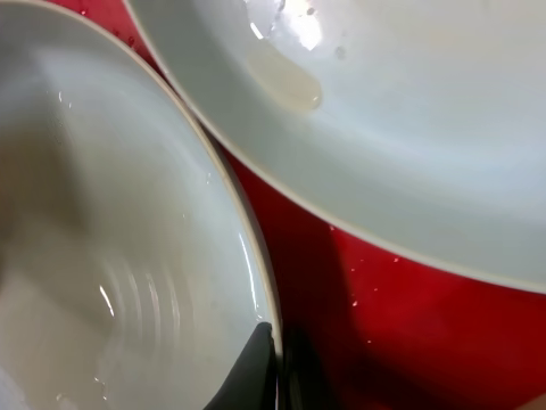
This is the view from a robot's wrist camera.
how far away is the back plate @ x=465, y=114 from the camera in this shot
Looks like 7.2 centimetres.
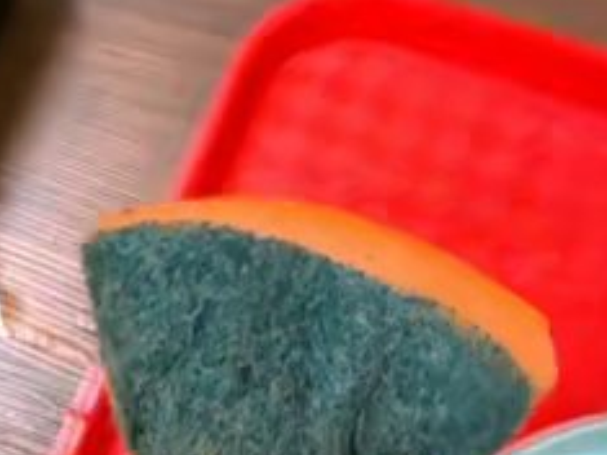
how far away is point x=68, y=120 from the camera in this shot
Looks like 29.8 centimetres.
